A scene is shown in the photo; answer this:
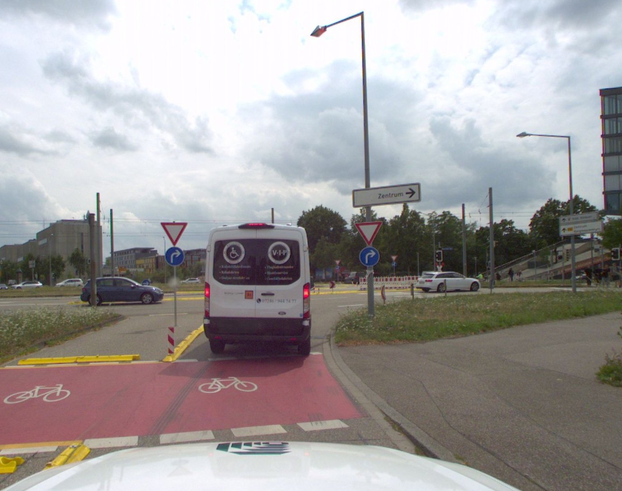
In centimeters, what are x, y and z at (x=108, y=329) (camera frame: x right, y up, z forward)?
(-592, -240, 1196)

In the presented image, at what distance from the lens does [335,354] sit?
866 cm

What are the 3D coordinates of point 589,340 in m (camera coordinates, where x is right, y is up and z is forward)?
(5.58, -1.96, 9.89)

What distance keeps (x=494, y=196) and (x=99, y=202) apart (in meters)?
35.1

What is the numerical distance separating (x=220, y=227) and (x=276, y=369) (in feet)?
8.86

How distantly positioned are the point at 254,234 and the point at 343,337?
3712 millimetres

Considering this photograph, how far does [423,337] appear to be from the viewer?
1059 centimetres

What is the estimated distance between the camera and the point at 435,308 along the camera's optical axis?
17.4m

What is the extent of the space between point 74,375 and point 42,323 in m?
4.75

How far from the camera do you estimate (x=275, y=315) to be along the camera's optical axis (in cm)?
765

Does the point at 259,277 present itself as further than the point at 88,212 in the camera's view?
No

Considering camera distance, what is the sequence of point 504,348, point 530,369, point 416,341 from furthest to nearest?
point 416,341 → point 504,348 → point 530,369

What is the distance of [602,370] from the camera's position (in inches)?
247

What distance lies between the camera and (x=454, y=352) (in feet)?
28.8

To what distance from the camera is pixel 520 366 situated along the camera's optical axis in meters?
7.21

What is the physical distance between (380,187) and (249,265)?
7.31 meters

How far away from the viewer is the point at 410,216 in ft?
237

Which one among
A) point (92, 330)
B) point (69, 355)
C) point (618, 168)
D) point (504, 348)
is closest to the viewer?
point (69, 355)

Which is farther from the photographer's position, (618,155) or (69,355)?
(618,155)

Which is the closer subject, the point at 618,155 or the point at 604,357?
the point at 604,357

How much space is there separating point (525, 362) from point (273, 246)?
4498 mm

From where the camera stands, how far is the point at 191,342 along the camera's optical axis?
32.0 feet

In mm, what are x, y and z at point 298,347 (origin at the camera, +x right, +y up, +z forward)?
(-292, -1948, 8450)
